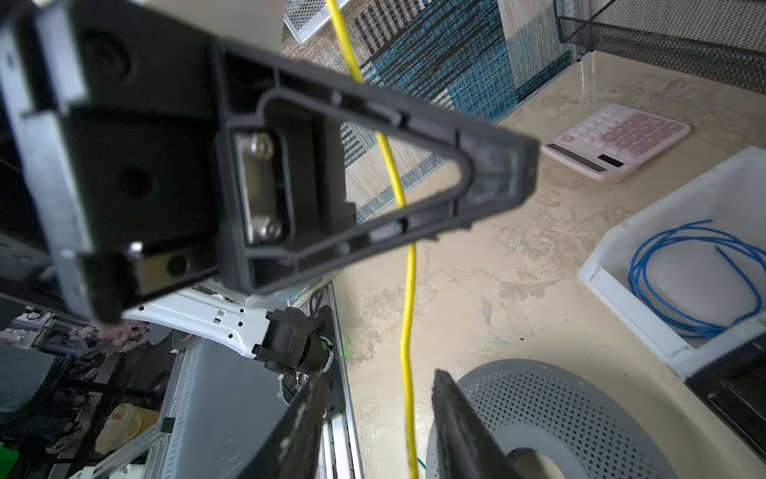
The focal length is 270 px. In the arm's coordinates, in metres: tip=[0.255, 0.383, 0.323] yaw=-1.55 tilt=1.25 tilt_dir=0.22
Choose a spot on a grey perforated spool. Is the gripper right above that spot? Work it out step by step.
Grey perforated spool: pixel (541, 410)
Where the gripper would land: (523, 458)
Offset right in the picture ≈ 0.037 m
Offset up in the picture ≈ 0.028 m
Picture right, in the arm's axes = (cos(yaw), sin(yaw)) = (cos(-1.55), sin(-1.55)) = (0.021, -1.000)
Picture up, in the arm's axes = (-sin(yaw), cos(yaw)) = (1.000, 0.021)
Move = offset right * picture right + offset up * picture up = 0.037 * (0.021, -1.000) + 0.028 * (1.000, 0.021) = (0.029, -0.036) m
New position = tip + move = (0.255, 0.383) + (0.029, -0.036) = (0.284, 0.347) m
Length of the move = sqrt(0.029^2 + (-0.036)^2) = 0.046 m
Lined up (within 0.02 m)? 0.046 >= 0.02, so no
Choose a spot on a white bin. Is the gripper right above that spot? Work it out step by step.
White bin: pixel (692, 278)
Where the gripper would land: (523, 458)
Offset right in the picture ≈ 0.220 m
Offset up in the picture ≈ 0.132 m
Picture right, in the arm's axes = (cos(yaw), sin(yaw)) = (cos(-1.55), sin(-1.55)) = (0.021, -1.000)
Picture up, in the arm's axes = (-sin(yaw), cos(yaw)) = (1.000, 0.021)
Move = offset right * picture right + offset up * picture up = 0.220 * (0.021, -1.000) + 0.132 * (1.000, 0.021) = (0.137, -0.217) m
New position = tip + move = (0.255, 0.383) + (0.137, -0.217) = (0.392, 0.166) m
Length of the move = sqrt(0.137^2 + (-0.217)^2) = 0.257 m
Lined up (within 0.02 m)? 0.257 >= 0.02, so no
